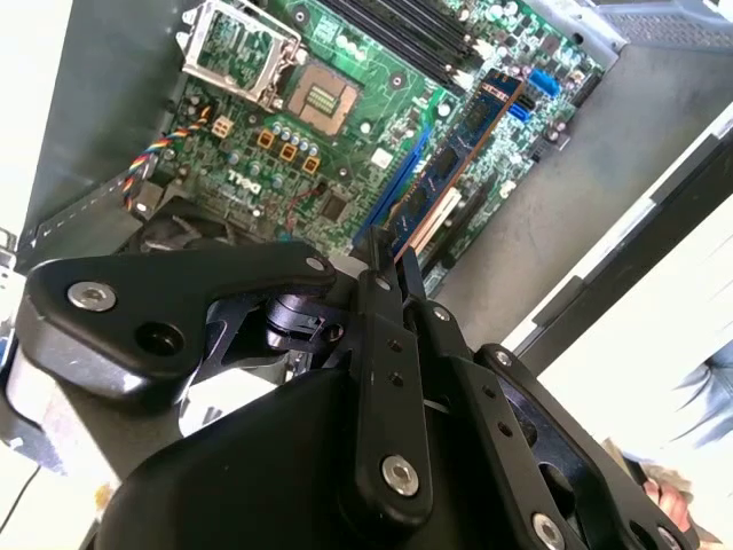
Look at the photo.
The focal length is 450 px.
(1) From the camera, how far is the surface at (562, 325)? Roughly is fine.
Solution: The camera is 224 mm from the surface at (562, 325).
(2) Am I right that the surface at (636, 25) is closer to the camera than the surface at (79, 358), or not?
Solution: No
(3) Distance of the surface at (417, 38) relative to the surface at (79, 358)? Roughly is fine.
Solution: About 292 mm.
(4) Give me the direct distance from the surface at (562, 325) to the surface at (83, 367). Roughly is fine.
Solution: My estimate is 212 mm.
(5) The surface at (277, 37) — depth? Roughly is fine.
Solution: Its depth is about 288 mm.
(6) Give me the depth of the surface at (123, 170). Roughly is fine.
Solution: Depth: 305 mm.
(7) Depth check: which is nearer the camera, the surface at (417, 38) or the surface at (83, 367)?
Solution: It looks like the surface at (83, 367) is nearer.
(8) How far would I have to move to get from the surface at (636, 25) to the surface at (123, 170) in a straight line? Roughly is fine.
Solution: Roughly 333 mm in a straight line.
